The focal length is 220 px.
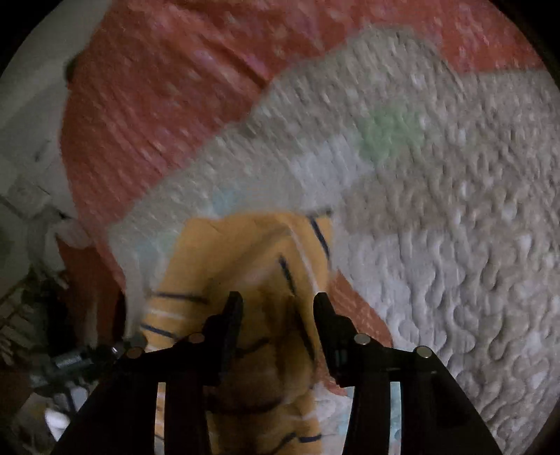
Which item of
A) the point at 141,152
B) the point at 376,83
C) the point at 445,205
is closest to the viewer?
the point at 445,205

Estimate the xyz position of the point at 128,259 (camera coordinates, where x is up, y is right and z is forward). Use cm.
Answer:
(-6.4, -41.8, 49.0)

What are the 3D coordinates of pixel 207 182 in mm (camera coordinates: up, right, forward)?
(85, -112, 319)

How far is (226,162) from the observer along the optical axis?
295 millimetres

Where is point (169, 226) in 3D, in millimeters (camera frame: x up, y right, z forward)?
(20, -213, 383)

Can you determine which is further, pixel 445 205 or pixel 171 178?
pixel 171 178

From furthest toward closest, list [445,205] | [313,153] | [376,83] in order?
[313,153] → [376,83] → [445,205]

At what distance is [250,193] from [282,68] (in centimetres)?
17.3

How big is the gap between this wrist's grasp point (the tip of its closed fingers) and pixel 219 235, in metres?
0.151

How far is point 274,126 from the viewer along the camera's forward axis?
0.243m

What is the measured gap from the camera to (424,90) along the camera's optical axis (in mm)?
146

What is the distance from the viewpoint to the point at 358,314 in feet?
0.485

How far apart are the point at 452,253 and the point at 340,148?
0.551 ft

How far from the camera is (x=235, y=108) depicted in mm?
235

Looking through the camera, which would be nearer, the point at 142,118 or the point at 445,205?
the point at 445,205

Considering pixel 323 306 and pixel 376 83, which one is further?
pixel 376 83

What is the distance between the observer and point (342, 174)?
223 millimetres

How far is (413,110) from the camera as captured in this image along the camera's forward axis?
16.4 centimetres

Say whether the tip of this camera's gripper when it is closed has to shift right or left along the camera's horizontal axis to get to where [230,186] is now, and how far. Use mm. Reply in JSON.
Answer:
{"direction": "left", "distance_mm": 72}

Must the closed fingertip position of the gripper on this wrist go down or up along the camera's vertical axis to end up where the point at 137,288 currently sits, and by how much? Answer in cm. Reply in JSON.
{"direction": "down", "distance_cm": 10.3}

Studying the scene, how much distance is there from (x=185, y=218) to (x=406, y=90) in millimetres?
388

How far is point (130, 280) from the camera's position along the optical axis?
1.661ft

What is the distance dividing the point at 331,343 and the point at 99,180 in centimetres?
58.1

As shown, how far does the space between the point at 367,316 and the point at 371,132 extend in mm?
189

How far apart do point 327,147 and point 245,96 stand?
0.120 m

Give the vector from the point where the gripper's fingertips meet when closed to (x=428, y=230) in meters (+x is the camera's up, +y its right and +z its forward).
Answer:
(0.041, 0.121, 0.012)

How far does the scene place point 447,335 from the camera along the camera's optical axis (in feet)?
0.321
